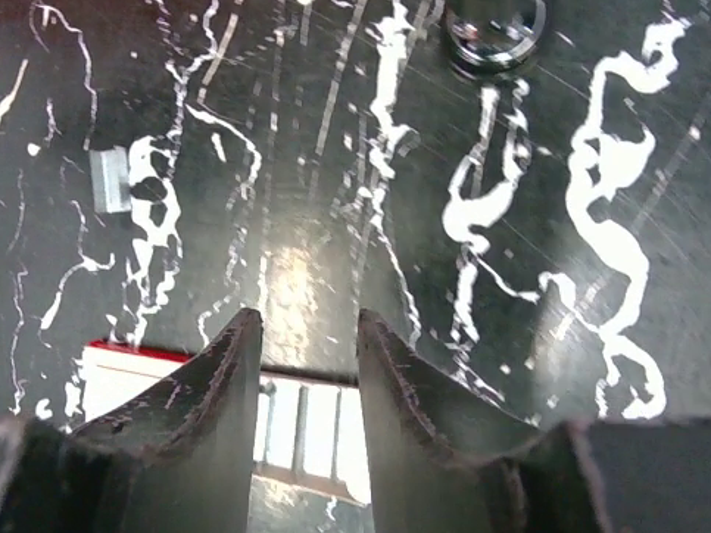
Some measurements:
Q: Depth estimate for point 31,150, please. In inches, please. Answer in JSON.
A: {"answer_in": 9.6}
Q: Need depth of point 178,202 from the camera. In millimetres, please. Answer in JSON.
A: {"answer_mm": 228}
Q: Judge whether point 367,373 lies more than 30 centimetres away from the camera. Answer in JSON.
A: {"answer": false}
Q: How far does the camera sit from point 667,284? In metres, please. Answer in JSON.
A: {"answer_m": 0.189}
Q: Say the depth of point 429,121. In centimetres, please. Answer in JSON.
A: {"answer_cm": 20.2}
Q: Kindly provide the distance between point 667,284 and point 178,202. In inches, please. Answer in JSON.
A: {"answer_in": 7.0}
